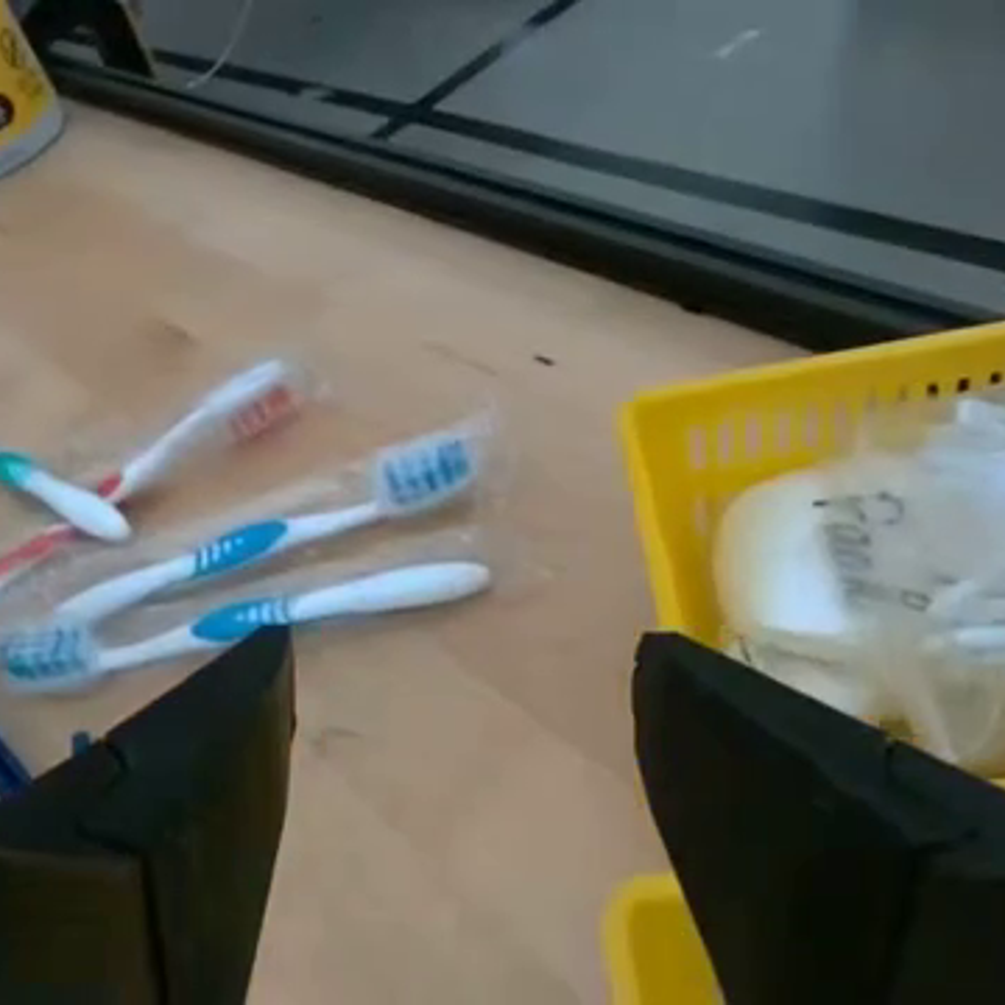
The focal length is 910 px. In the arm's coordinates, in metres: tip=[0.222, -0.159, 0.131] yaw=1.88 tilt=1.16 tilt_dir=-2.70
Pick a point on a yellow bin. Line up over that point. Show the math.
Yellow bin: pixel (872, 478)
Spot straight below the gripper: (587, 986)
Error right in the picture ≈ 0.086 m
Error up in the picture ≈ 0.087 m
Picture right, in the arm's axes = (cos(yaw), sin(yaw)) = (cos(1.88), sin(1.88)) = (-0.304, 0.953)
Picture up, in the arm's axes = (-sin(yaw), cos(yaw)) = (-0.953, -0.304)
Move = error right · picture right + error up · picture up = 0.086 · (-0.304, 0.953) + 0.087 · (-0.953, -0.304) = (-0.109, 0.056) m
Target = tip + move = (0.222, -0.159) + (-0.109, 0.056) = (0.113, -0.103) m
Length of the move = √((-0.109)² + 0.056²) = 0.123 m
Lined up before moving (within 0.02 m)? 0.123 ≥ 0.02, so no
